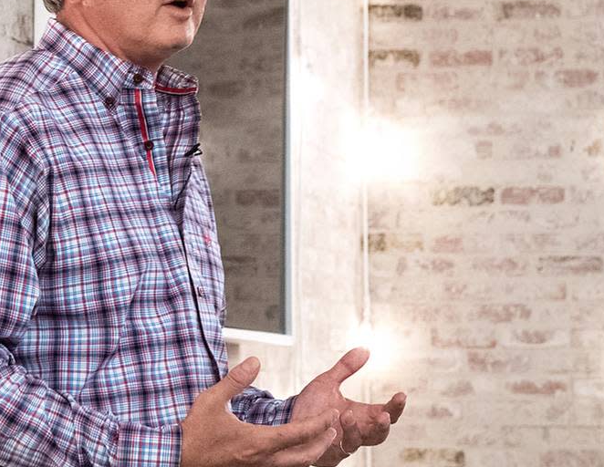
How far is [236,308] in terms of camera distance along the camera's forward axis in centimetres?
390

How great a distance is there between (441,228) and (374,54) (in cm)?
69

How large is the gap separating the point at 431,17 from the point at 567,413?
1484 millimetres

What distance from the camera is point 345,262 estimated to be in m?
5.09

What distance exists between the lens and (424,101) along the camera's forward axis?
5220 mm

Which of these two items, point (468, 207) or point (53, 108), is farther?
point (468, 207)

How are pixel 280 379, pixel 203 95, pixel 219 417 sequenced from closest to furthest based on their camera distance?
pixel 219 417, pixel 203 95, pixel 280 379

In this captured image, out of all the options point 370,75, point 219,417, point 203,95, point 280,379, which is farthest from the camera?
point 370,75

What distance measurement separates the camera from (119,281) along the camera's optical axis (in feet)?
5.87

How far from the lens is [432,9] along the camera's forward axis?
524 cm

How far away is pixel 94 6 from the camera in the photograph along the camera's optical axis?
201 cm

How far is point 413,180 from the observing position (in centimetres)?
521

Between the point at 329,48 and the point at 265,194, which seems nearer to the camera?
the point at 265,194

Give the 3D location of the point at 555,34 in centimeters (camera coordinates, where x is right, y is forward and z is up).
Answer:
(90, 514, 71)

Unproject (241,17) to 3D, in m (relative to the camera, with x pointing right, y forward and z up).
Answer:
(-0.16, 3.91, 0.58)

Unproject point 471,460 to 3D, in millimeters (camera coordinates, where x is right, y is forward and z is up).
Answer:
(586, 5066, -784)

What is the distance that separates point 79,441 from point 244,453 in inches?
7.4

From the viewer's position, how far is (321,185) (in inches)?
192

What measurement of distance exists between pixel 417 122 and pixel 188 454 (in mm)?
3671

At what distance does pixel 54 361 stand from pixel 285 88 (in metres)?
2.52

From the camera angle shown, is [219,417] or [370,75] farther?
[370,75]

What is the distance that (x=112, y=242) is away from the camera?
1796 mm

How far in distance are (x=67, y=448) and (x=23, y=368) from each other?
109mm
